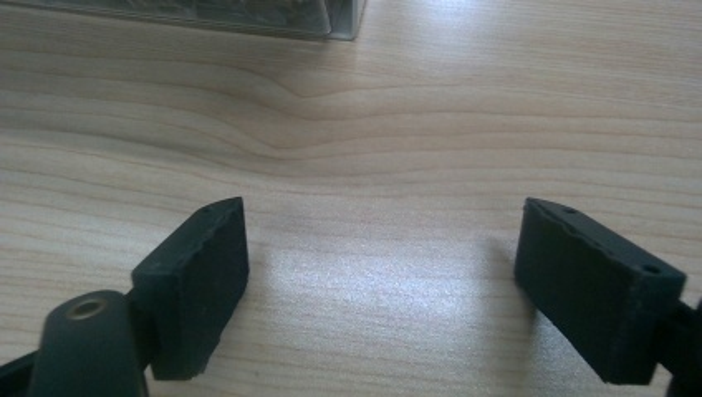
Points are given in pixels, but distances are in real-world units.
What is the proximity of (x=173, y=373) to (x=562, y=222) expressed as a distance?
81 mm

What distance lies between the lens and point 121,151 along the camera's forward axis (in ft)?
0.411

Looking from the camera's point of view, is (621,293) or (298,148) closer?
(621,293)

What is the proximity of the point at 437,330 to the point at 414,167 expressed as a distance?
0.052 m

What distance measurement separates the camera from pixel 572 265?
0.233 feet

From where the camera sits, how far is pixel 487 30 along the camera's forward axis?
15.5 centimetres

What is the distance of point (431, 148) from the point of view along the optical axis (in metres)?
0.126

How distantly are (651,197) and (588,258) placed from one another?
73 millimetres

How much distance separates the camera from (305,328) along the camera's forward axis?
0.097 meters

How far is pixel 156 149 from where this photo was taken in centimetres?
12.6

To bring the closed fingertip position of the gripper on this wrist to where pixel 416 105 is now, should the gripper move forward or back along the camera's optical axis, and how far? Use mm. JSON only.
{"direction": "forward", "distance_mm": 23}

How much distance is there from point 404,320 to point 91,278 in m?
0.090

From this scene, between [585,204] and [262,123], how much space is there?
0.369 feet

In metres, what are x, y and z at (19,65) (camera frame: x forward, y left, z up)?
(0.146, 0.135, 0.054)

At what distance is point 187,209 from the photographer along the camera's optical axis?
0.115m

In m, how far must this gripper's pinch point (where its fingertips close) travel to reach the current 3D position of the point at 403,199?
0.011

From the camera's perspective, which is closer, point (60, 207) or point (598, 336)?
point (598, 336)

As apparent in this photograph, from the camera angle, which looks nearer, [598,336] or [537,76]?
[598,336]

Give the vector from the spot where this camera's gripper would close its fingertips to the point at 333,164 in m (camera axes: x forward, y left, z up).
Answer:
(0.010, 0.015, 0.018)

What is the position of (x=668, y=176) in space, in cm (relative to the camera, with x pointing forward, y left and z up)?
(12.0, -10.6, 0.7)

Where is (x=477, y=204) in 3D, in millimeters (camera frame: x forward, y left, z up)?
(115, -41, -2)

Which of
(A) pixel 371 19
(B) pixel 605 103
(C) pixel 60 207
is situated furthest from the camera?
(A) pixel 371 19

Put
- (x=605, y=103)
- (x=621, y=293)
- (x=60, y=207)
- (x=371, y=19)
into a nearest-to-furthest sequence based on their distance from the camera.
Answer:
(x=621, y=293)
(x=60, y=207)
(x=605, y=103)
(x=371, y=19)

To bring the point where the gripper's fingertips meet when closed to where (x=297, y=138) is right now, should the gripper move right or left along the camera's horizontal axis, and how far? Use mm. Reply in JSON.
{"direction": "left", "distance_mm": 28}

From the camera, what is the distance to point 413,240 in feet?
0.358

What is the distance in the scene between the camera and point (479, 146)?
0.126 metres

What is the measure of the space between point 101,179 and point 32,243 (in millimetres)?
27
